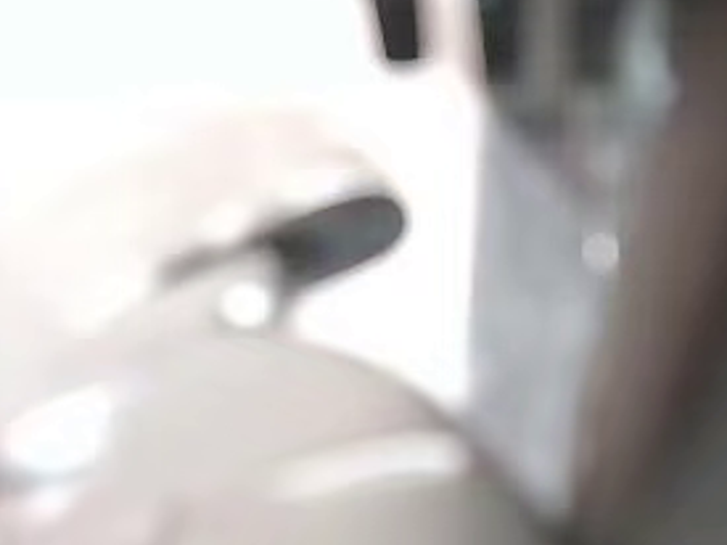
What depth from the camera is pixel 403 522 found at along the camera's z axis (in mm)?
172

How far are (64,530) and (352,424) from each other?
0.07 meters

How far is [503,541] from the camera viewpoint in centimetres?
16.7

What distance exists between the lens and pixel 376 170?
0.55 m

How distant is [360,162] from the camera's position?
1.784 ft

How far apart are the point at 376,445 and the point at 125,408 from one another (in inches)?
3.11

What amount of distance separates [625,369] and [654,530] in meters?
0.03

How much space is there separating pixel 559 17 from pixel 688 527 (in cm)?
7.7

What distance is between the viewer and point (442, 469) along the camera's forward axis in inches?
7.21

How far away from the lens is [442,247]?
21.55 inches

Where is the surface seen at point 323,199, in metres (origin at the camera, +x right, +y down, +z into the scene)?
(-0.025, -0.048, 0.542)

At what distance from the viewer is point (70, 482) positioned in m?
0.26

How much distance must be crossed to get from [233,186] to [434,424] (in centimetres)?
36.4

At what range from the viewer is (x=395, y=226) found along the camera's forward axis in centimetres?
54.0

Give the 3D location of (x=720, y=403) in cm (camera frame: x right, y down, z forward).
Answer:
(4.3, 1.7, 9.5)

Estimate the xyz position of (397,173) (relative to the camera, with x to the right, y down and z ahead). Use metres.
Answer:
(0.022, -0.066, 0.545)

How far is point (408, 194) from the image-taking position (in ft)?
1.79
